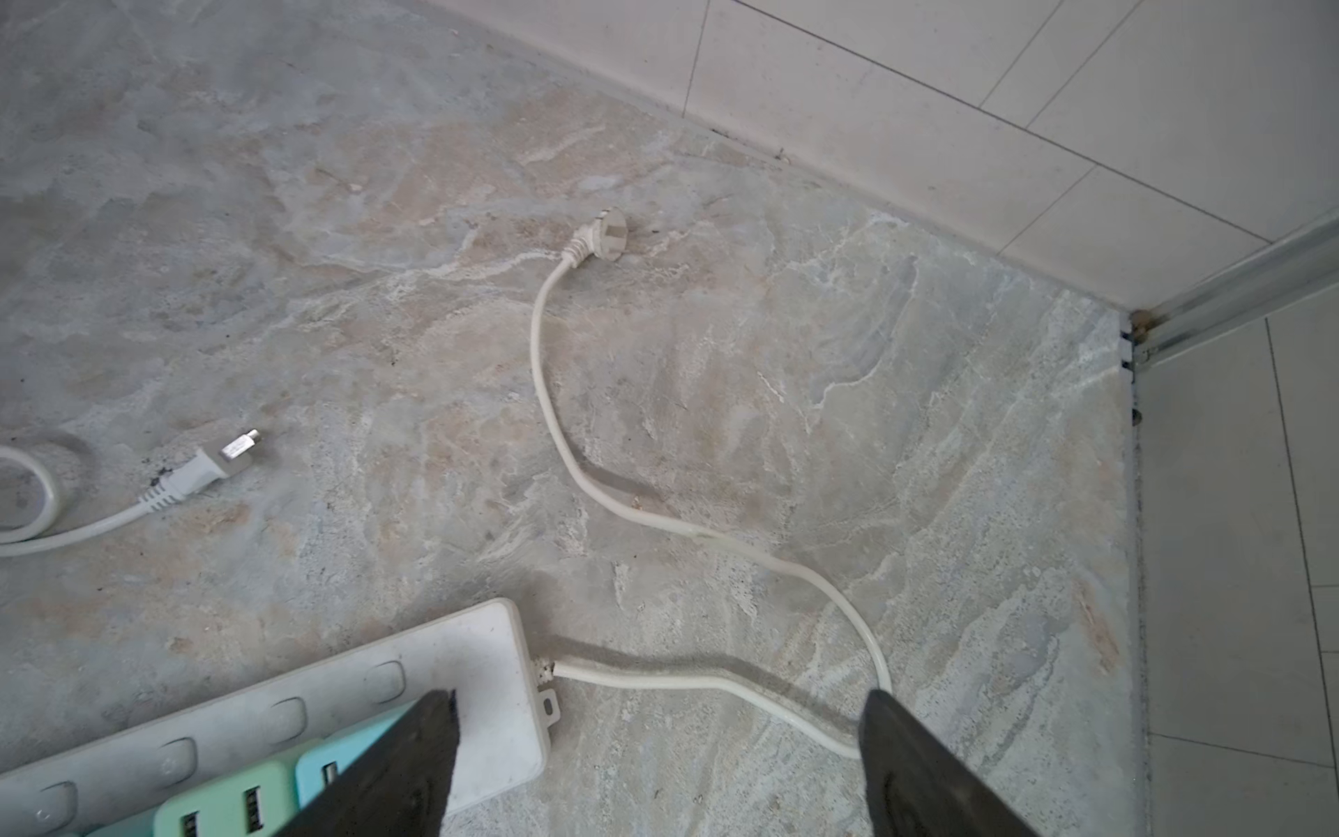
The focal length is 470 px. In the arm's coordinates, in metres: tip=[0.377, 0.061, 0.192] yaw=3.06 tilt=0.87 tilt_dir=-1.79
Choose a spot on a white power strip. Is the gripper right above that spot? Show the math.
White power strip: at (100, 782)
Where the gripper would land: (602, 676)
Offset right in the picture ≈ -0.211 m
Offset up in the picture ≈ -0.038 m
Picture right, in the arm's axes = (cos(yaw), sin(yaw)) = (cos(3.06), sin(3.06)) = (-0.997, 0.082)
Picture up, in the arm's axes = (-sin(yaw), cos(yaw)) = (-0.082, -0.997)
Move = offset right × picture right + offset up × picture up = -0.211 × (-0.997, 0.082) + (-0.038) × (-0.082, -0.997) = (0.213, 0.021) m
Target = tip + move = (0.377, 0.061) + (0.213, 0.021) = (0.590, 0.082) m
Distance to move = √(0.213² + 0.021²) = 0.214 m
Lined up (within 0.02 m)? 0.214 ≥ 0.02, so no
